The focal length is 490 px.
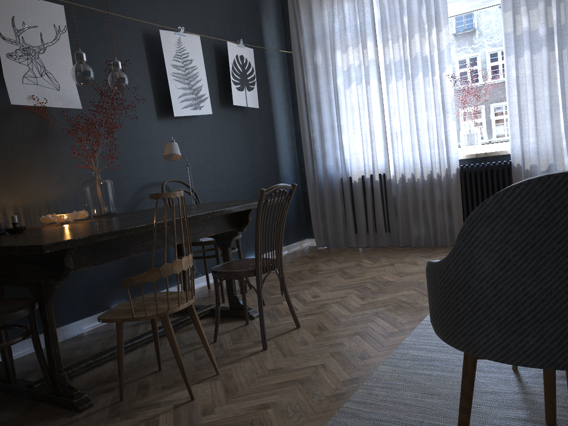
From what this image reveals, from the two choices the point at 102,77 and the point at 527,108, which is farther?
the point at 527,108

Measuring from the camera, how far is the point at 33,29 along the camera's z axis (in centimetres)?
291

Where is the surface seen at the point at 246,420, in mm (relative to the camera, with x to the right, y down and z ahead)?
(-138, 724, 1787)

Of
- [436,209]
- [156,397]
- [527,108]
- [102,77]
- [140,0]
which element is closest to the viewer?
[156,397]

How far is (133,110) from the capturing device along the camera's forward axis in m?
3.63

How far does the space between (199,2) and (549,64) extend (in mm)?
2970

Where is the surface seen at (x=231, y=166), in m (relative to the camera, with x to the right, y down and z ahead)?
(-0.49, -0.50, 4.57)

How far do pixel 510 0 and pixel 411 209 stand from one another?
6.39 feet

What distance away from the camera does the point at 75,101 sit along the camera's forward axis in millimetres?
3096

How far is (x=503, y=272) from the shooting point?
1145mm

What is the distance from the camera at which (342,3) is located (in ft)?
15.9

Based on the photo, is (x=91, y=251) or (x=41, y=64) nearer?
(x=91, y=251)

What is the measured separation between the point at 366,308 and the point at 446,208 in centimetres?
198

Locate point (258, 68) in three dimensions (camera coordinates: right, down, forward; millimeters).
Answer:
(-262, -1550, 5005)

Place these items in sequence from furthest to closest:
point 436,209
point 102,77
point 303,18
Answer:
point 303,18, point 436,209, point 102,77

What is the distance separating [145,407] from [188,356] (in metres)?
0.53

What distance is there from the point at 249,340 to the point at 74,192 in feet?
5.05

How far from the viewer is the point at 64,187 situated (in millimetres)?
3132

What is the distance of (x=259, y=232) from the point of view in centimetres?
246

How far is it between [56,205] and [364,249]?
2945 millimetres

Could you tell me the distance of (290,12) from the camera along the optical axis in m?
5.14

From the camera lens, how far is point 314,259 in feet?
15.6

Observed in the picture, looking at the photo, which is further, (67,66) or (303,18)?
(303,18)
